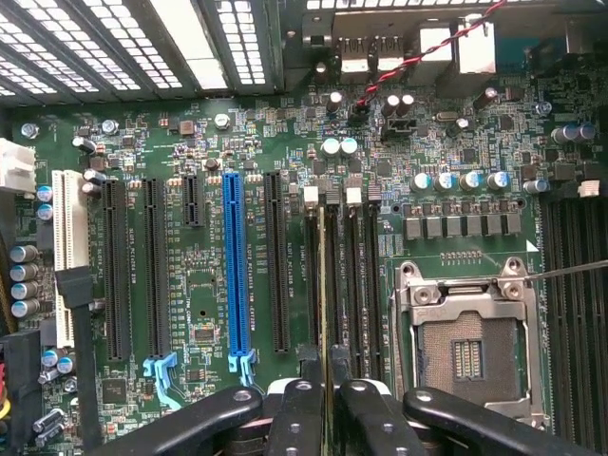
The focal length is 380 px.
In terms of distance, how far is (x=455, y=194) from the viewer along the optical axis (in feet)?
0.645

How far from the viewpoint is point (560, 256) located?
19.4 cm

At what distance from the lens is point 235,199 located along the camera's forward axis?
186 mm

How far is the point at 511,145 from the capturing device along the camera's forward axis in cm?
19.8

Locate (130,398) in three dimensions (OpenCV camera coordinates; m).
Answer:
(-0.089, 0.086, 0.192)

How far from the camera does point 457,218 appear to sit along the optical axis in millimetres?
190

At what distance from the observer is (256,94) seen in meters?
0.197

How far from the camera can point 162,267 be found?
0.190 m

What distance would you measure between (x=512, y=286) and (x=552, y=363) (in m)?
0.048

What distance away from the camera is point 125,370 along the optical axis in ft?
0.631

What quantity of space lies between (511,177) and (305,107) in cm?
11.6

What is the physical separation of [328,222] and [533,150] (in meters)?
0.117

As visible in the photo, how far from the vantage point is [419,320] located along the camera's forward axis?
0.188m

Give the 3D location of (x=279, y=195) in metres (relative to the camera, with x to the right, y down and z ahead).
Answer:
(-0.012, -0.019, 0.188)

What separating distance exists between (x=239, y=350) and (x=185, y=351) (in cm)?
3.0

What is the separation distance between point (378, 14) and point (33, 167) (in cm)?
18.7

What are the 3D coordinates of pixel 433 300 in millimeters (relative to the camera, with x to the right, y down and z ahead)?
(67, 35, 192)

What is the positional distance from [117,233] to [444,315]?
0.169 meters
